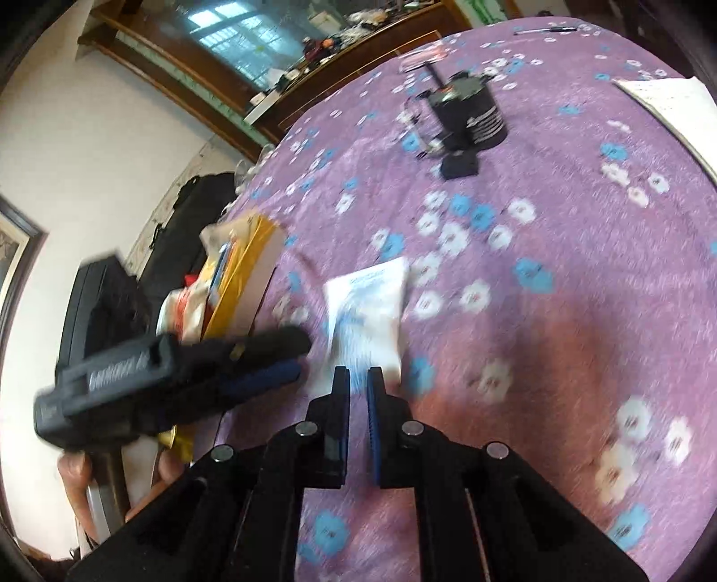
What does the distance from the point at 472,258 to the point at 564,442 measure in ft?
0.36

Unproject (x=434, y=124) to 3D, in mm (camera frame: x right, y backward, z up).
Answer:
(82, -236, 186)

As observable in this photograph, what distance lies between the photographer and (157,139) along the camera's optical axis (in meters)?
1.16

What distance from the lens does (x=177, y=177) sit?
1.30 metres

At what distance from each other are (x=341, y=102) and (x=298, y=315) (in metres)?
0.54

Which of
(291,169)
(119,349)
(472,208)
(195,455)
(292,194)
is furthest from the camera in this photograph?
(291,169)

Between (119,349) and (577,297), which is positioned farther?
(577,297)

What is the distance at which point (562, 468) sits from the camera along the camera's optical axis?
0.234 ft

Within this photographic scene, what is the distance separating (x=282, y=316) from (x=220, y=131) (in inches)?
65.49

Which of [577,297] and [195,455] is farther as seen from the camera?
[195,455]

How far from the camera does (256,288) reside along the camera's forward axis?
28.3cm

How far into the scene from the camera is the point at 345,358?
16.6 centimetres

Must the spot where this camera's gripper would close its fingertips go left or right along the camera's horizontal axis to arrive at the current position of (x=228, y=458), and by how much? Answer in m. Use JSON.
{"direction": "left", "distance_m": 0.037}

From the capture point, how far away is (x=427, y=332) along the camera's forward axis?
0.481 ft

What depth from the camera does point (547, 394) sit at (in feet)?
0.30

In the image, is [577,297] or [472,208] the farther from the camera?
[472,208]

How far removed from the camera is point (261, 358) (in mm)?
121

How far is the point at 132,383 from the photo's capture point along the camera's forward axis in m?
0.07

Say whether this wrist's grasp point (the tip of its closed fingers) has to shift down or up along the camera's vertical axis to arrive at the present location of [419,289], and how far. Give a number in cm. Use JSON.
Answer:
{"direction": "up", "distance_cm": 4.5}

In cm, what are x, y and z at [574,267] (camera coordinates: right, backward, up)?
(10.9, -10.5, 1.8)

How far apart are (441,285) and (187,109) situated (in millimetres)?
1819

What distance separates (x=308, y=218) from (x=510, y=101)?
259mm

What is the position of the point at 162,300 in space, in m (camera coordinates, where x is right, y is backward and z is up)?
(-0.874, -1.030, 0.012)

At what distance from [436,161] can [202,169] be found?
1770 mm

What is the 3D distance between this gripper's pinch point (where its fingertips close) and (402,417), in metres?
0.04

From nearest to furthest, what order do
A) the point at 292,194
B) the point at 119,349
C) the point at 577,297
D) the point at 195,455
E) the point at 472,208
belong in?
the point at 119,349
the point at 577,297
the point at 472,208
the point at 195,455
the point at 292,194

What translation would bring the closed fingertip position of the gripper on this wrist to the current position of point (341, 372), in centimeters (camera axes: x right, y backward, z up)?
(-0.7, 1.1, 0.6)
